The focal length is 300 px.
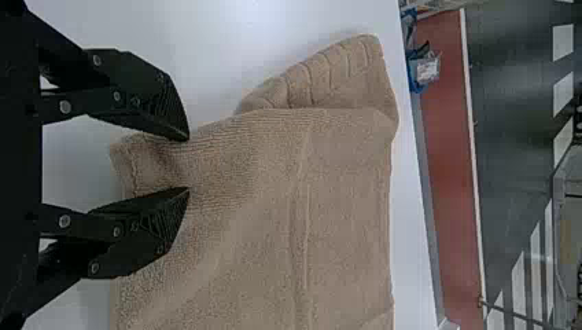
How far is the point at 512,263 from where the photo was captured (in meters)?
3.694

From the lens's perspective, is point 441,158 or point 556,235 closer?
point 441,158

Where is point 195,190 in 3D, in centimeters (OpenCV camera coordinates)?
(-6.8, 1.9, 21.1)

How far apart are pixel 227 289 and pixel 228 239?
42 mm

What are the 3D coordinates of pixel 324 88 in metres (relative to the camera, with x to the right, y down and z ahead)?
(0.033, -0.074, 0.295)

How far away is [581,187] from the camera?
5.758m

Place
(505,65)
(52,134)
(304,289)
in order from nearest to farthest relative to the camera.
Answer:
(52,134) → (304,289) → (505,65)

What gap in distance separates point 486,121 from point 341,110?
3341 mm

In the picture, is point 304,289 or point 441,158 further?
point 441,158

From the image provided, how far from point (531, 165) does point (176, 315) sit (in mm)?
5303

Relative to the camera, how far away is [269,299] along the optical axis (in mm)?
266

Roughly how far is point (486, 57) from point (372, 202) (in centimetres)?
335.9

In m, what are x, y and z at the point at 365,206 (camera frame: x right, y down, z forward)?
(0.088, 0.051, 0.353)

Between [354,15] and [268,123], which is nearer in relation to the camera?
[268,123]

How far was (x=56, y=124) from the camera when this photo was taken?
173 mm

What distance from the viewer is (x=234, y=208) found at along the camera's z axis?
228mm

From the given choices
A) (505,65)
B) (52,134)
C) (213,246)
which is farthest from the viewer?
(505,65)

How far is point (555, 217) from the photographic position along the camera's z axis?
5119mm

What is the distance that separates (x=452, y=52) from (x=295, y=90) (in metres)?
2.662

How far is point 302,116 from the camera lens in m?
0.262

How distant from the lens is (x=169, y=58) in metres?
0.212

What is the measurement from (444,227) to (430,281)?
7.240 feet

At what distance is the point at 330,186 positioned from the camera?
0.311 metres
